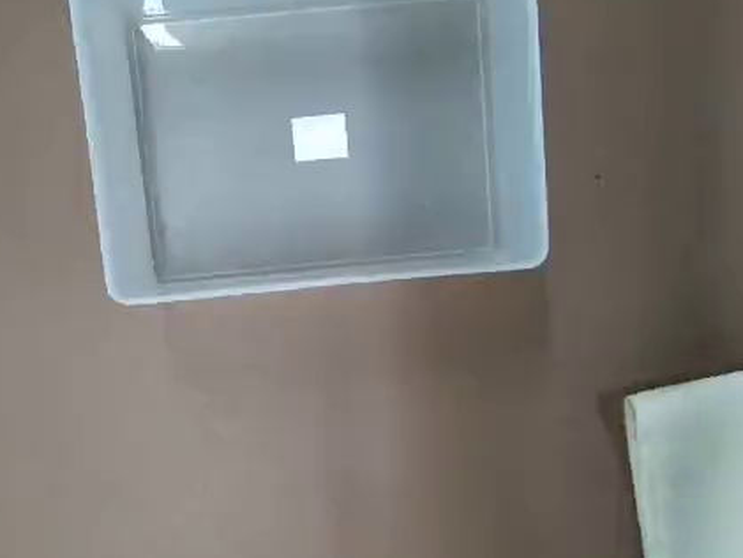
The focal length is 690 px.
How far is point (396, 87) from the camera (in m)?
0.577
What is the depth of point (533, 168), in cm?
50.3
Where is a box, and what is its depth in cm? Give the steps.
Position in the image: (311, 278)
Edges: (87, 131), (540, 89)
Size in the image = sqrt((540 - 87)**2 + (131 - 89)**2) = 455 px
Physical size ~ 32.8 cm
Distance from the camera = focal length * physical size / size in the image = 690 * 32.8 / 455 = 49.7 cm
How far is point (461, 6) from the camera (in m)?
0.568
